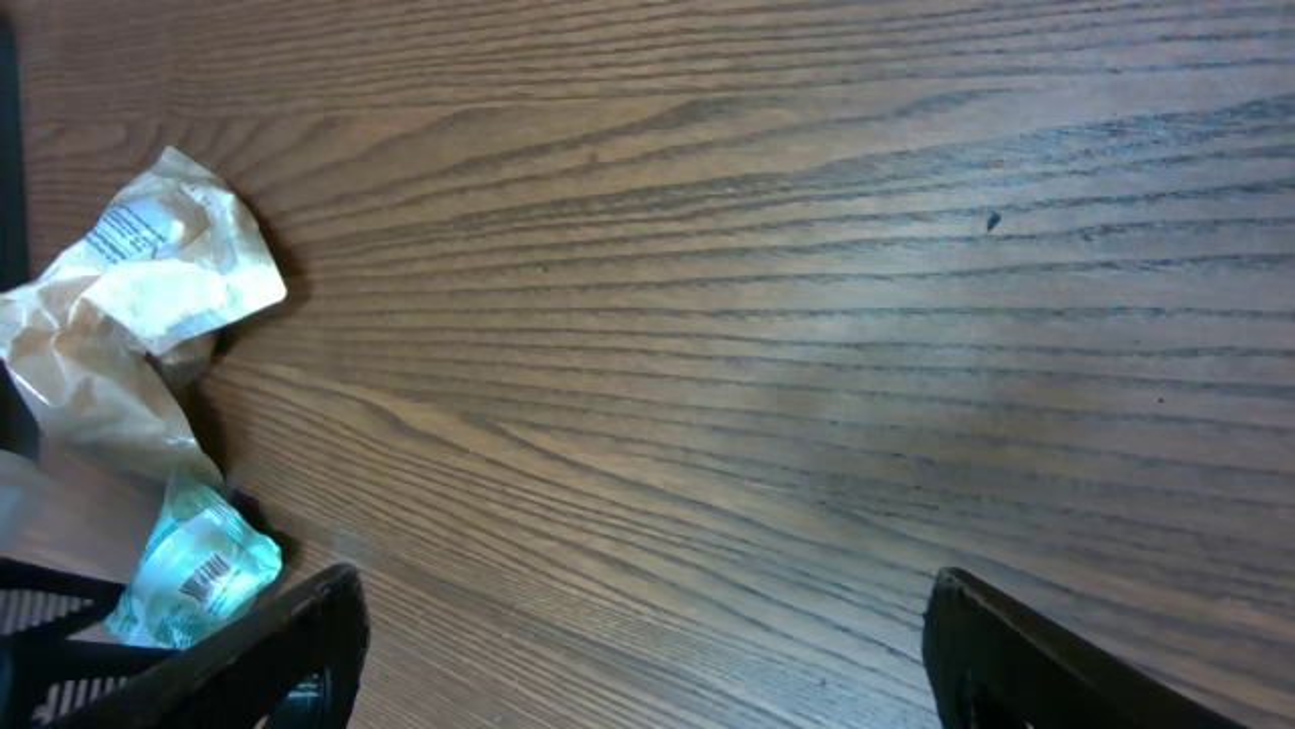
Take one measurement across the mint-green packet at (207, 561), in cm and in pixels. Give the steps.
Real span ~ 7.0 cm
Edges: (170, 646), (232, 508)
Span in the image = sqrt((232 - 170)**2 + (646 - 508)**2) = 151 px
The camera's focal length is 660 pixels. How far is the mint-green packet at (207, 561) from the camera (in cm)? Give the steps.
Distance = focal length * real span / span in the image = 660 * 7.0 / 151 = 30.6 cm
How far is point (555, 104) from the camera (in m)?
0.233
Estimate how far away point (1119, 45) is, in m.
0.155
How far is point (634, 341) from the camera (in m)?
0.225
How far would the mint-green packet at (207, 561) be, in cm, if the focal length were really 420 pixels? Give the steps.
Distance = focal length * real span / span in the image = 420 * 7.0 / 151 = 19.5 cm
